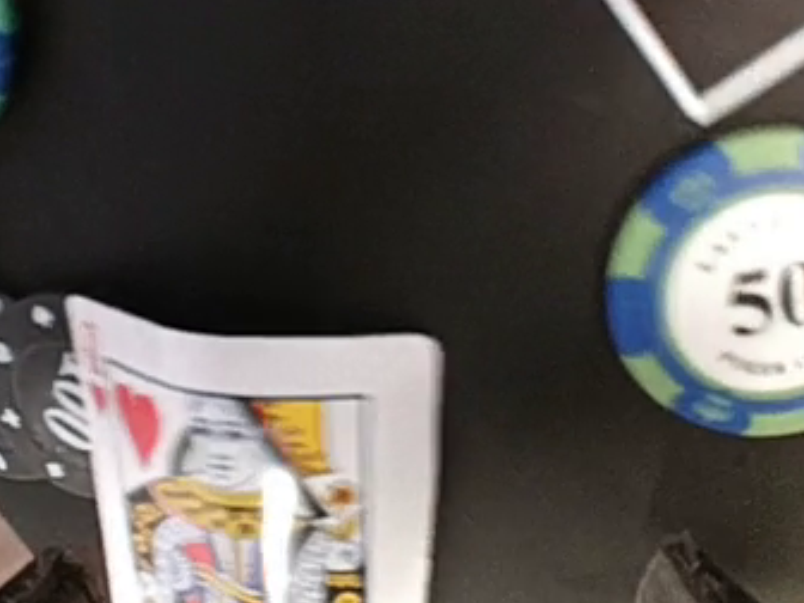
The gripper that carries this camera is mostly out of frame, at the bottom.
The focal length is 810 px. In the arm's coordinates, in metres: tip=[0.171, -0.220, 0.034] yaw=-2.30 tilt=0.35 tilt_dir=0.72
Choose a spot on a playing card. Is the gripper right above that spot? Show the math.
Playing card: pixel (262, 465)
Spot straight below the gripper: (413, 508)
Gap right in the image: about -0.020 m
Gap up in the image: about 0.008 m
Image right, in the arm's axes = (cos(yaw), sin(yaw)) = (cos(-2.30), sin(-2.30)) = (-0.666, -0.746)
Image up, in the arm's axes = (-sin(yaw), cos(yaw)) = (0.746, -0.666)
Move = gap right * image right + gap up * image up = -0.020 * (-0.666, -0.746) + 0.008 * (0.746, -0.666) = (0.019, 0.010) m
New position = tip + move = (0.171, -0.220) + (0.019, 0.010) = (0.190, -0.210) m
Length of the move = sqrt(0.019^2 + 0.010^2) = 0.021 m
Lined up (within 0.02 m)? 0.021 >= 0.02, so no
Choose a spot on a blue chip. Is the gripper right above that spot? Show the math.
Blue chip: pixel (774, 262)
Spot straight below the gripper: (413, 508)
Gap right in the image: about 0.041 m
Gap up in the image: about 0.044 m
Image right, in the arm's axes = (cos(yaw), sin(yaw)) = (cos(-2.30), sin(-2.30)) = (-0.666, -0.746)
Image up, in the arm's axes = (-sin(yaw), cos(yaw)) = (0.746, -0.666)
Move = gap right * image right + gap up * image up = 0.041 * (-0.666, -0.746) + 0.044 * (0.746, -0.666) = (0.006, -0.060) m
New position = tip + move = (0.171, -0.220) + (0.006, -0.060) = (0.177, -0.280) m
Length of the move = sqrt(0.006^2 + (-0.060)^2) = 0.060 m
Lined up (within 0.02 m)? 0.060 >= 0.02, so no
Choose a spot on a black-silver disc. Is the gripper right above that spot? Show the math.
Black-silver disc: pixel (34, 329)
Spot straight below the gripper: (413, 508)
Gap right in the image: about -0.065 m
Gap up in the image: about 0.016 m
Image right, in the arm's axes = (cos(yaw), sin(yaw)) = (cos(-2.30), sin(-2.30)) = (-0.666, -0.746)
Image up, in the arm's axes = (-sin(yaw), cos(yaw)) = (0.746, -0.666)
Move = gap right * image right + gap up * image up = -0.065 * (-0.666, -0.746) + 0.016 * (0.746, -0.666) = (0.055, 0.038) m
New position = tip + move = (0.171, -0.220) + (0.055, 0.038) = (0.226, -0.182) m
Length of the move = sqrt(0.055^2 + 0.038^2) = 0.067 m
Lined up (within 0.02 m)? 0.067 >= 0.02, so no
